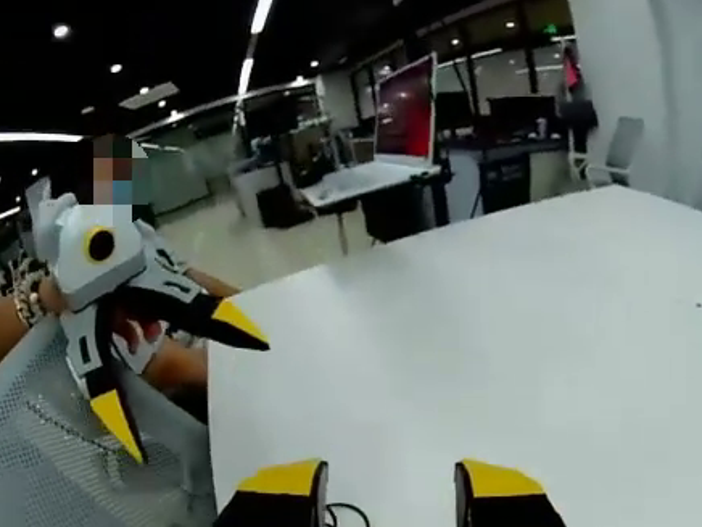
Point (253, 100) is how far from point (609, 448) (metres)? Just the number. 5.828
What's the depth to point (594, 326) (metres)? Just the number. 0.306
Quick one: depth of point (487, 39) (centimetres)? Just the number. 308.2
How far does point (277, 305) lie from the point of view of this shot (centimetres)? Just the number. 50.1
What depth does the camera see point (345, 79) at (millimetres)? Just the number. 5016
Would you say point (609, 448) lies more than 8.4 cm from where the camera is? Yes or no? yes
